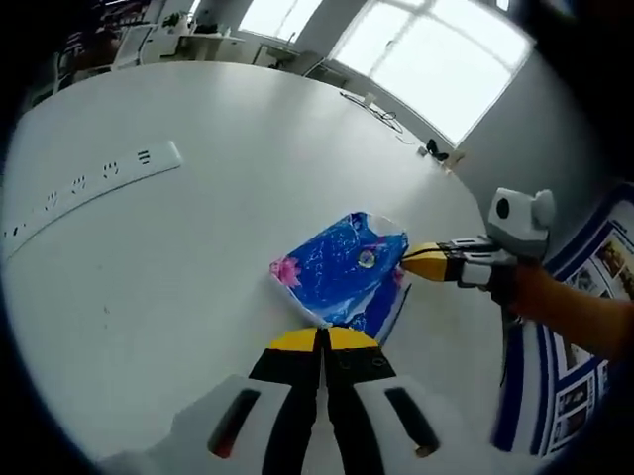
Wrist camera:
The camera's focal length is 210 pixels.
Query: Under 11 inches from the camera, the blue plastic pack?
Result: Yep
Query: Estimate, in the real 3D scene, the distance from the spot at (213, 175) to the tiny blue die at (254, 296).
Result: I can't see the tiny blue die here.
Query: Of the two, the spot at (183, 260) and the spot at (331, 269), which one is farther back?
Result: The spot at (331, 269) is deeper.
